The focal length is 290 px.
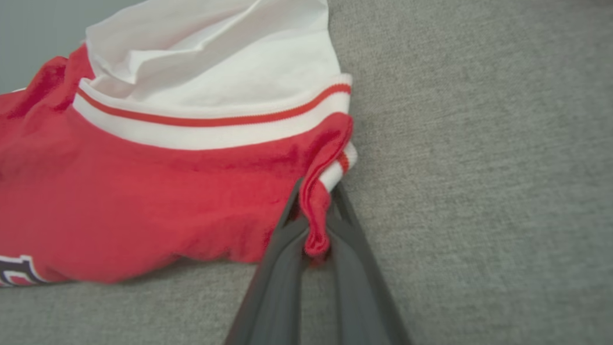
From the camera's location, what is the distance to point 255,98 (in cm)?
12.2

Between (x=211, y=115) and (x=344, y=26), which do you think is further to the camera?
(x=344, y=26)

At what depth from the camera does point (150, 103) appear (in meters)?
0.134

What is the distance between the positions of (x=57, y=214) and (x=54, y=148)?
4.0 centimetres

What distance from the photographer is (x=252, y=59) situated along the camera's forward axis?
5.20 inches

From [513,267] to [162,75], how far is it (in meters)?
0.155

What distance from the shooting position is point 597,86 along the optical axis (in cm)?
9.3

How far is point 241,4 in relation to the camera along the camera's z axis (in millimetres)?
141

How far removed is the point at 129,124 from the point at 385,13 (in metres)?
0.140

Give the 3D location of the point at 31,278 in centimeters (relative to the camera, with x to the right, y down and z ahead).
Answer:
(-12.4, 4.8, 12.7)

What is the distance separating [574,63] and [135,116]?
0.591ft

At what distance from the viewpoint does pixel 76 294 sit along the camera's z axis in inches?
5.01

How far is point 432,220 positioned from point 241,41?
4.66 inches

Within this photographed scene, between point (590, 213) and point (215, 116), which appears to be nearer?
point (590, 213)

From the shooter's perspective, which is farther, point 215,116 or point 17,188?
point 17,188

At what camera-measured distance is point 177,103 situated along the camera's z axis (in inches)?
5.13

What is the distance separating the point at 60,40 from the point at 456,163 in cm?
95.7

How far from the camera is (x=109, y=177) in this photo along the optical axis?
13.2 centimetres

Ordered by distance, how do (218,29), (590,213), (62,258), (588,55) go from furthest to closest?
1. (218,29)
2. (62,258)
3. (588,55)
4. (590,213)

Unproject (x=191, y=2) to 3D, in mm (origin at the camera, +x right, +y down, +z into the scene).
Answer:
(-56, -83, 136)

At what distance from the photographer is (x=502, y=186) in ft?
0.292

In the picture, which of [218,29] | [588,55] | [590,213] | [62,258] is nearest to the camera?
[590,213]

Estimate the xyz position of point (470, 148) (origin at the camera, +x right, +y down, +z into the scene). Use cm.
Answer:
(5.7, -0.8, 9.8)
